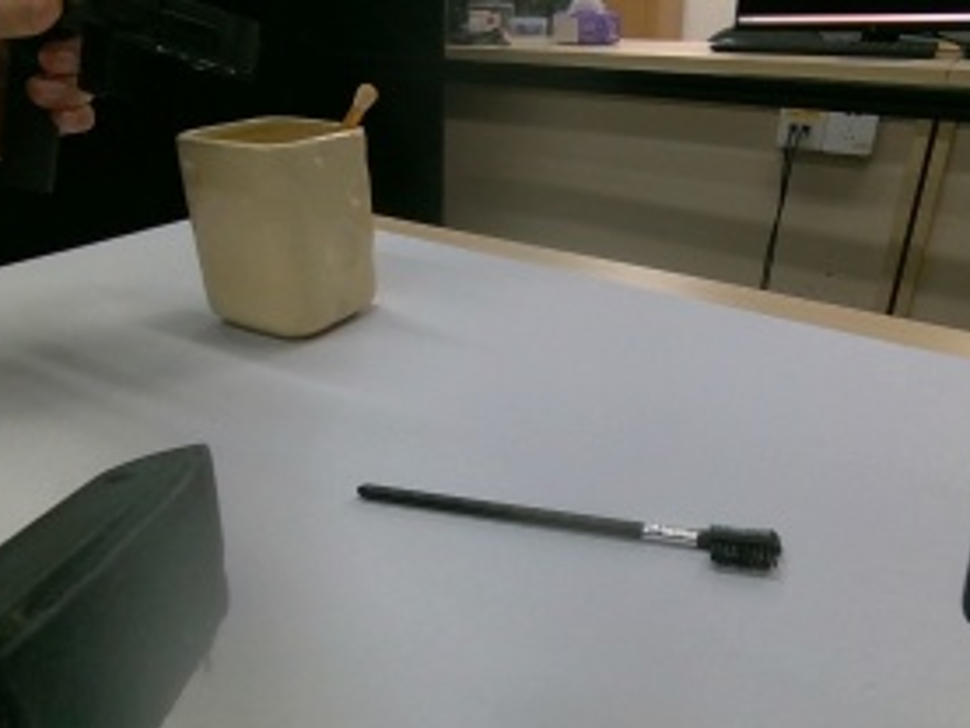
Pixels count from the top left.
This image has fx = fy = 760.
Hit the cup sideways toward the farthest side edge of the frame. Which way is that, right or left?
Right.
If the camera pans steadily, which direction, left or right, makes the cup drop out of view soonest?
Right.
